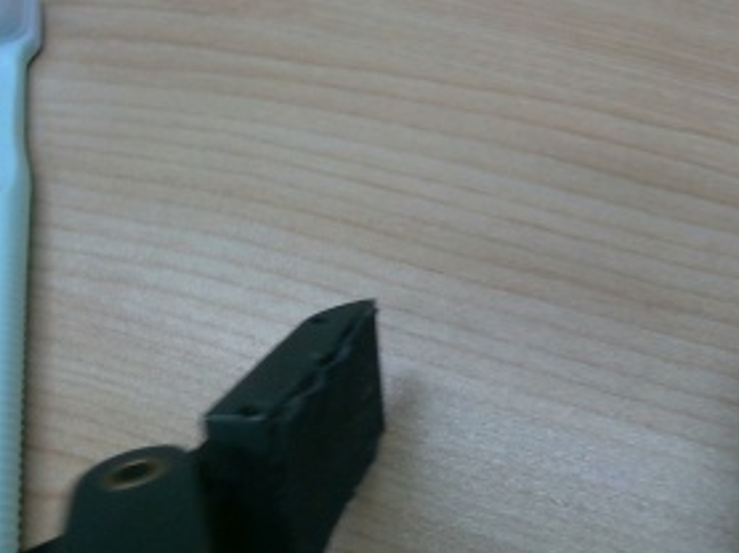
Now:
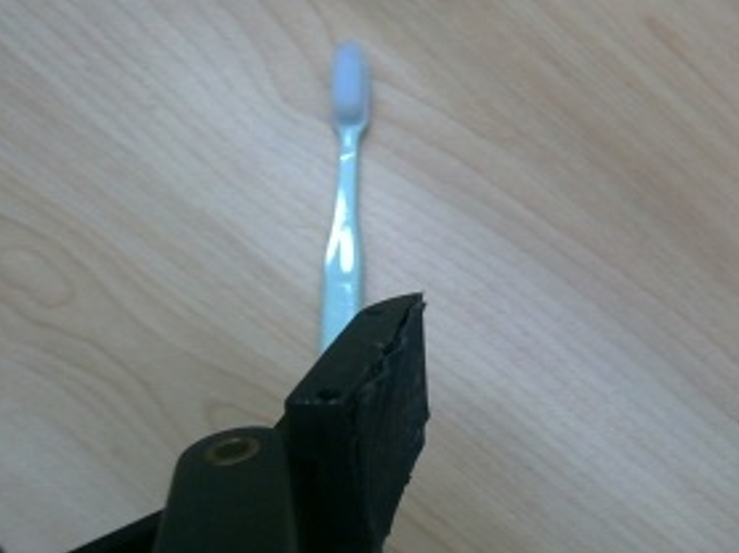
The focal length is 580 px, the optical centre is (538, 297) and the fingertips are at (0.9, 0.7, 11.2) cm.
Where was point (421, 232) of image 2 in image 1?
[128, 127]
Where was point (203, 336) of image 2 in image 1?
out of view
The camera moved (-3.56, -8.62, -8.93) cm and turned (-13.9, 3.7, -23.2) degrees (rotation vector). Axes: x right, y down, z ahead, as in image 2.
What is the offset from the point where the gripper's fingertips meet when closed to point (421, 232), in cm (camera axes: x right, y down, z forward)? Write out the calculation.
Same point in image 1: (128, 127)
Lens distortion: small
Without the rotation = (128, 127) rotated by (13.9, -3.7, 23.2) degrees = (155, -249)
Shift in y = -249 - 232 = -481 px
Pixels from centre = -249 - 297 = -546 px
Depth = (focal length * move down - pixels from centre * move ahead) / shift = (580 * (-8.62) - (-546) * (-8.93)) / (-481) = (-4999.6 - 4875.78) / (-481) = -9875.38 / (-481) = 20.5 cm
Right of the camera = (x - centre x) * depth / focal length = (421 - 538) * 20.5 / 580 = -4.1 cm
Down from the camera = (y - centre y) * depth / focal length = (232 - 297) * 20.5 / 580 = -2.3 cm
From the fingertips = (right, down, depth) - fingertips = (-4.1, -2.3, 20.5) - (0.9, 0.7, 11.2) = (-5.0, -3.0, 9.3) cm
Between the fingers? no
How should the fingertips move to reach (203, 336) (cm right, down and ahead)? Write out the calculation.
Same point in image 1: out of view, so can't triangulate
Estimated depth: about 18.0 cm
Right of the camera = (x - centre x) * depth / focal length = (203 - 538) * 18.0 / 580 = -10.4 cm
Down from the camera = (y - centre y) * depth / focal length = (336 - 297) * 18.0 / 580 = 1.2 cm
From the fingertips = (right, down, depth) - fingertips = (-10.4, 1.2, 18.0) - (0.9, 0.7, 11.2) = (-11.3, 0.5, 6.8) cm
Between the fingers? no
